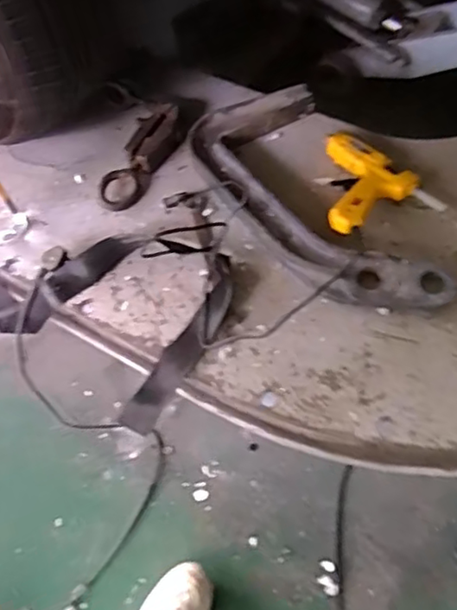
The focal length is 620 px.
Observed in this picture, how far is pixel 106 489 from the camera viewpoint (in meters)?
1.348

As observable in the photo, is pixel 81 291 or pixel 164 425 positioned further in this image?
pixel 164 425

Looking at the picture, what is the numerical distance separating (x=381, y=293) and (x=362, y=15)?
0.801m

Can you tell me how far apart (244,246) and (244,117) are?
0.751 feet

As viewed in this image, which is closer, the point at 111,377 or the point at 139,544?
the point at 139,544

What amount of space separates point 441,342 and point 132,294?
16.99 inches

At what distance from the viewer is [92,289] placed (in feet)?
3.031

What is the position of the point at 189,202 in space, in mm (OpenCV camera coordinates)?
(-59, -159, 957)

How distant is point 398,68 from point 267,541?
1023mm

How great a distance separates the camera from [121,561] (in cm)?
128.3

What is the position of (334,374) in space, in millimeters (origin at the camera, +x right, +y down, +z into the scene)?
(136, 86, 798)

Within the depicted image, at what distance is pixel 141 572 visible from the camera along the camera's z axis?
126.2 cm

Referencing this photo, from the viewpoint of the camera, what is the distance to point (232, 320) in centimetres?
86.1

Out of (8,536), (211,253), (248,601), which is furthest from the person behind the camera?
(8,536)

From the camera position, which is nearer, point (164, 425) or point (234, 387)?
point (234, 387)

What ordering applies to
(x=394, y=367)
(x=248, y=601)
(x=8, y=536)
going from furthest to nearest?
(x=8, y=536) → (x=248, y=601) → (x=394, y=367)

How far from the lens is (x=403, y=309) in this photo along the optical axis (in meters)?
0.811

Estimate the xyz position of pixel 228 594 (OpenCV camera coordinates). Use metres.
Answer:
(0.007, 0.508, 1.211)

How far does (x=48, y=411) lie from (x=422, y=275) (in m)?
0.931

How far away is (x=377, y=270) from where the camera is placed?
2.703 feet

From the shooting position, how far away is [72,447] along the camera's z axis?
1390 mm

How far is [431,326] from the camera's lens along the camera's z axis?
802mm

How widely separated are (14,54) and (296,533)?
0.956 meters
